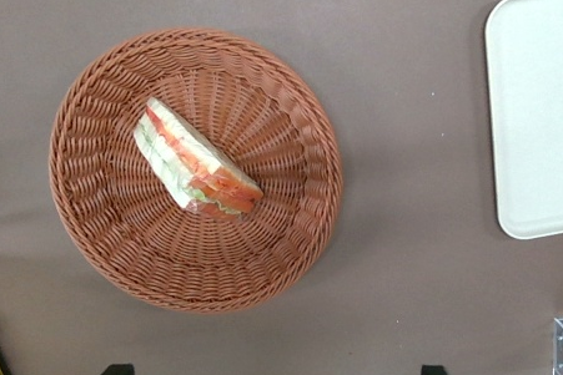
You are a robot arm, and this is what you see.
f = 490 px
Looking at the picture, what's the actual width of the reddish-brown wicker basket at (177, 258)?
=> 290 millimetres, roughly.
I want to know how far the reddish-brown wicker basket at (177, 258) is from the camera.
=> Looks like 555 millimetres.
